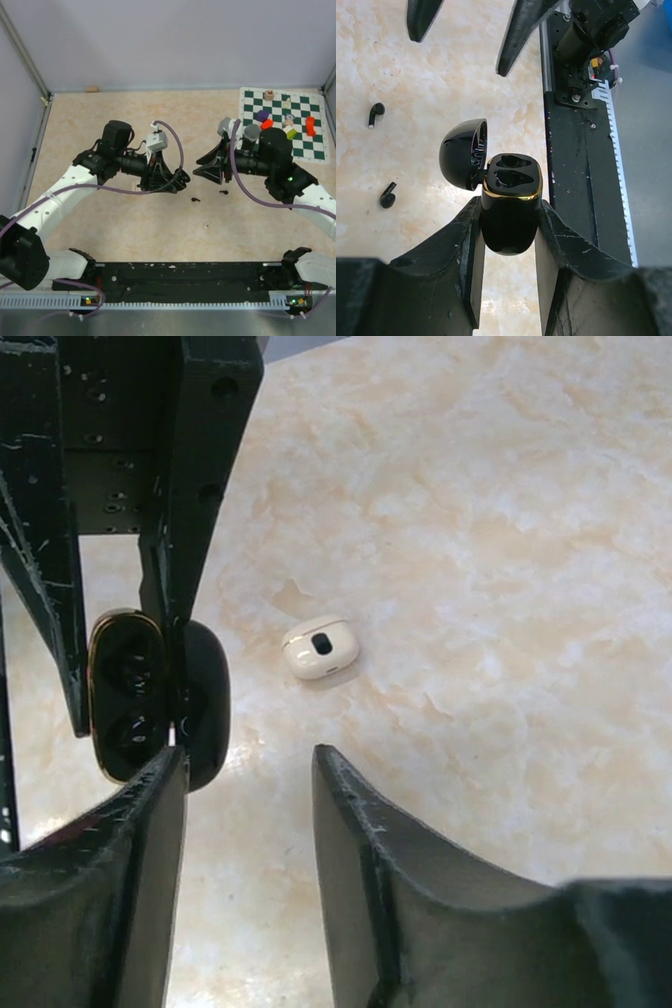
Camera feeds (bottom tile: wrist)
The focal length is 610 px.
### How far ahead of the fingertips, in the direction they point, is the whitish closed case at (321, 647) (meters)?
0.219

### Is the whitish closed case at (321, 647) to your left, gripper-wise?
No.

